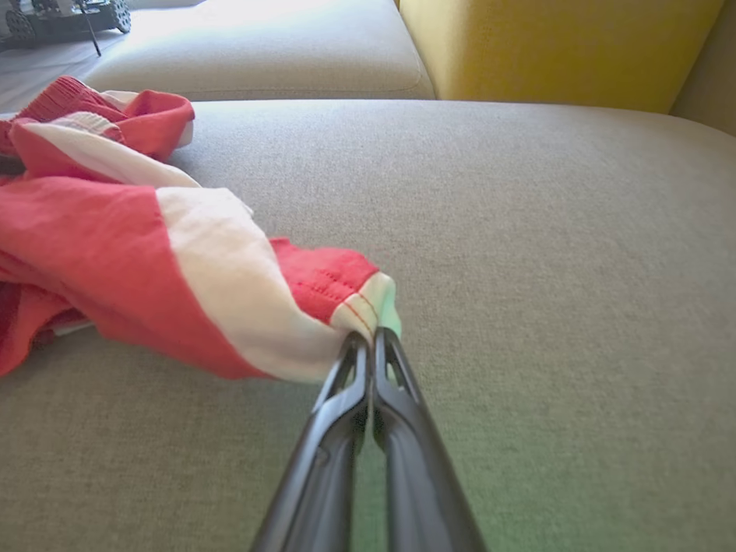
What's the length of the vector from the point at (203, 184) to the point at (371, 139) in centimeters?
12.7 centimetres
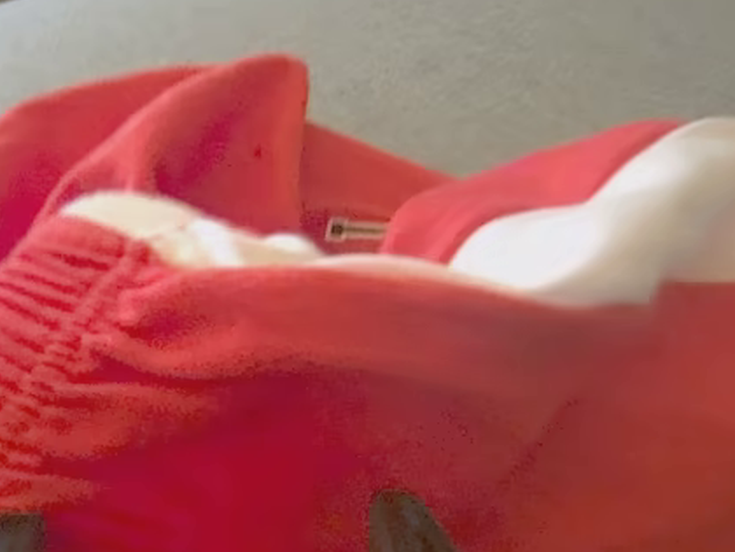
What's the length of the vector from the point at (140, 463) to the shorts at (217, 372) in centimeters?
1.5 centimetres
